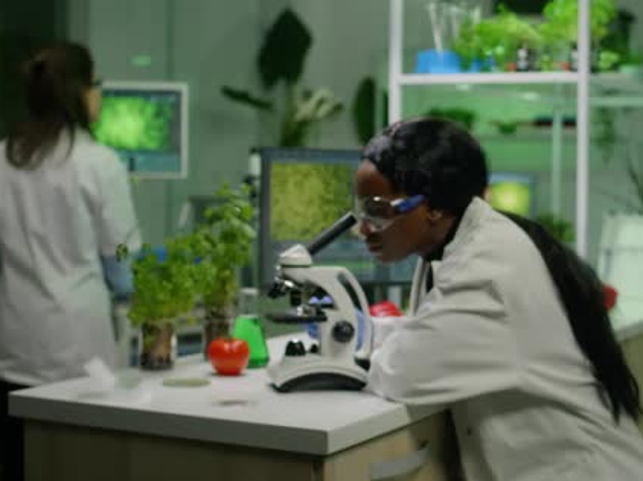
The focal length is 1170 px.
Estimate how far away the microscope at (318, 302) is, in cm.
220.5
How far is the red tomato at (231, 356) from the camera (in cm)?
232.2
